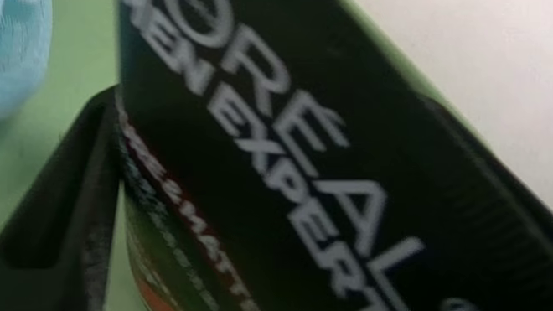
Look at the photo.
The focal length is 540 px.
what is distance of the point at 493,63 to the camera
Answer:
approx. 0.213 m
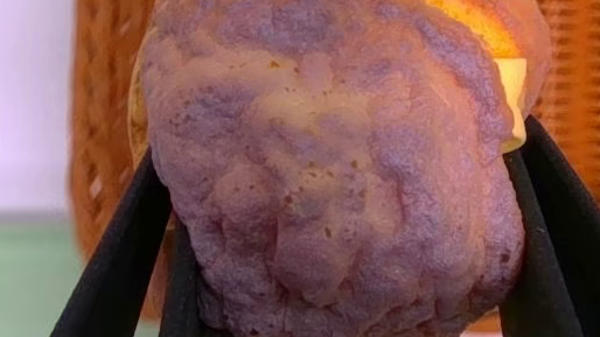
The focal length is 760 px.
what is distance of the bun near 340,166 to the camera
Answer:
approx. 0.096 m
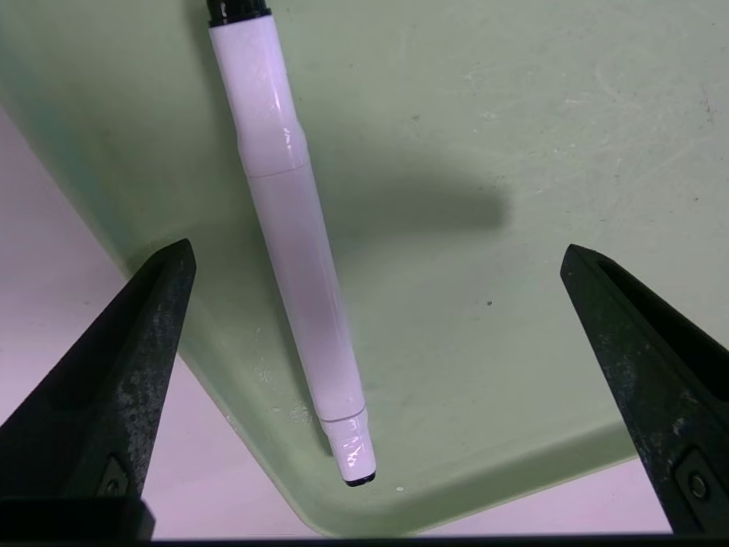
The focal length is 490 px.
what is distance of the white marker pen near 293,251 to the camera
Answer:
approx. 0.124 m
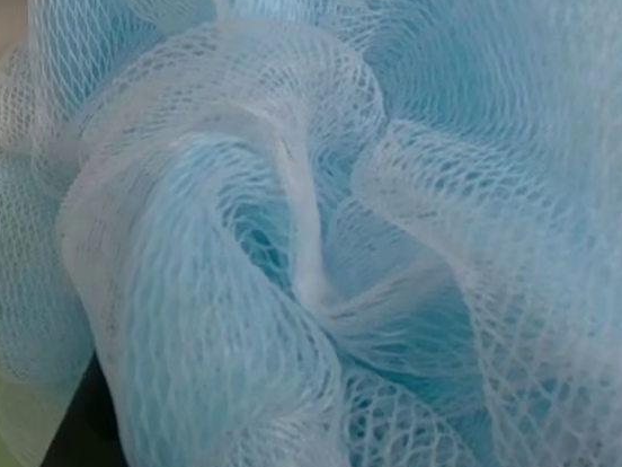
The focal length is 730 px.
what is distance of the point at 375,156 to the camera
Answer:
approx. 0.090 m
